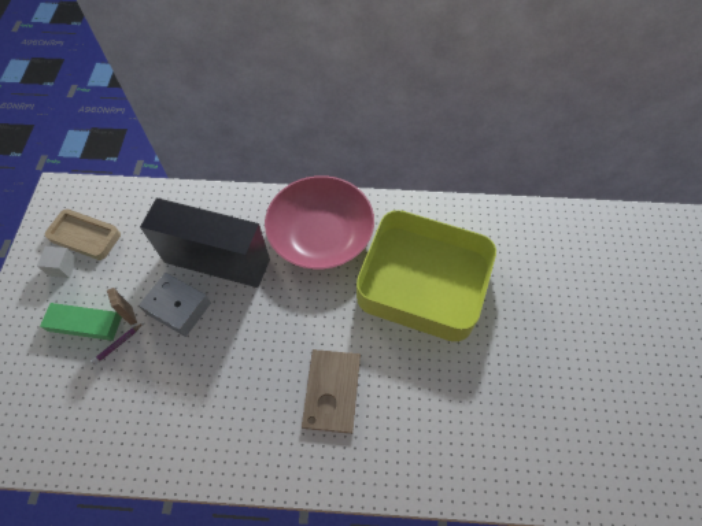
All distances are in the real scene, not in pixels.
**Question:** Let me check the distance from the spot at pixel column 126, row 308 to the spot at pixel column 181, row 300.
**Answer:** ~8 cm

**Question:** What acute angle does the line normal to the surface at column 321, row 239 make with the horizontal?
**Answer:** ~90°

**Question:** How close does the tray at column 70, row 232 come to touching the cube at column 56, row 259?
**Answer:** ~1 cm

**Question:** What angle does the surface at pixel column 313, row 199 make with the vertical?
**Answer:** ~55°

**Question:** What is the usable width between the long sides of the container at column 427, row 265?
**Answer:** ~16 cm

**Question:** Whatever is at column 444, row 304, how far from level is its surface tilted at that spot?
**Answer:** ~0°

